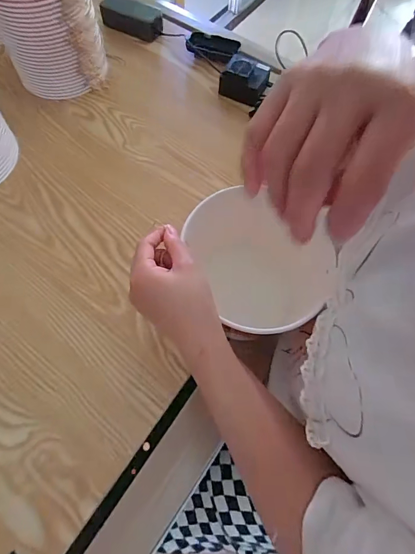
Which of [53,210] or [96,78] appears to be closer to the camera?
[53,210]

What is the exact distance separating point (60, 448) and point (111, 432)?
0.181 ft

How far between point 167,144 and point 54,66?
9.55 inches

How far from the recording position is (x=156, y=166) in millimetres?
571

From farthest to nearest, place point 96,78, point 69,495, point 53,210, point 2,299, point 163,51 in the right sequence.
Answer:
1. point 163,51
2. point 96,78
3. point 53,210
4. point 2,299
5. point 69,495

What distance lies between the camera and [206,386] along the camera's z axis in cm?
36.1

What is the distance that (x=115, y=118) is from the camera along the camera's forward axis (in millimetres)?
598

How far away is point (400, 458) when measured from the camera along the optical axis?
238mm

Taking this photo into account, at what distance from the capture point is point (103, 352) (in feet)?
1.574

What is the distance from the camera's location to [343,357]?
11.86 inches

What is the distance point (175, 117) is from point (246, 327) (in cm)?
42.5

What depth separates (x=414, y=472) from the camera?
0.228 meters

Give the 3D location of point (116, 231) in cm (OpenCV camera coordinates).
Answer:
(-13.7, -7.7, 53.2)

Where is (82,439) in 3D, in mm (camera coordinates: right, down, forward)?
(-141, 167, 452)

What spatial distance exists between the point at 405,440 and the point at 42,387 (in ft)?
1.255

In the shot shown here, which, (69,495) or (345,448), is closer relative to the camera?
(345,448)

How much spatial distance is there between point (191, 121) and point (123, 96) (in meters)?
0.144

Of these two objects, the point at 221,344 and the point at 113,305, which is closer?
the point at 221,344

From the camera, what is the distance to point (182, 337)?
1.169ft

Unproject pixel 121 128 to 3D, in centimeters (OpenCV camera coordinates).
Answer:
(-15.4, -26.9, 58.9)

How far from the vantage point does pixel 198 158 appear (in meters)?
0.574

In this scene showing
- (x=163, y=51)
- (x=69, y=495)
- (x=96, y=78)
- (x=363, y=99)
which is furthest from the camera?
(x=163, y=51)

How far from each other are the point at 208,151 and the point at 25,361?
39.6 centimetres
